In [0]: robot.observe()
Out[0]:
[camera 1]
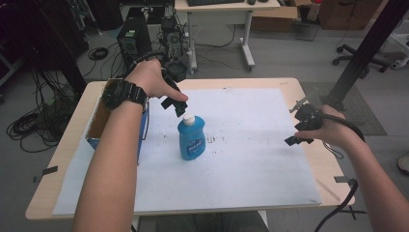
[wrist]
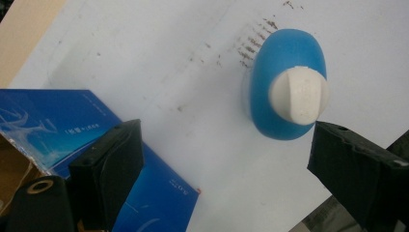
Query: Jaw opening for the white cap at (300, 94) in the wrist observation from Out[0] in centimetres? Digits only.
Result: 3.1
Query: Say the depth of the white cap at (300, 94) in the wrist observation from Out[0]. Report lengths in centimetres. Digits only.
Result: 11.5
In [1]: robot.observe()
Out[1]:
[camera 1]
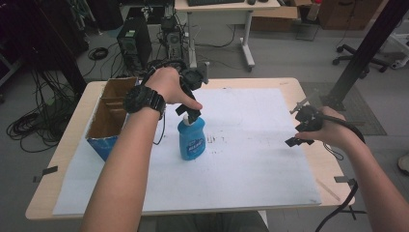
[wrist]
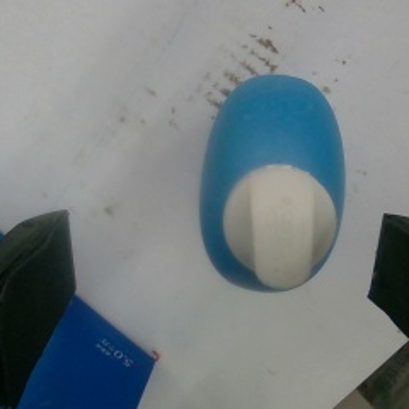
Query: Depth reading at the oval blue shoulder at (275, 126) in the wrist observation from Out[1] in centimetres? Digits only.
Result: 12.4
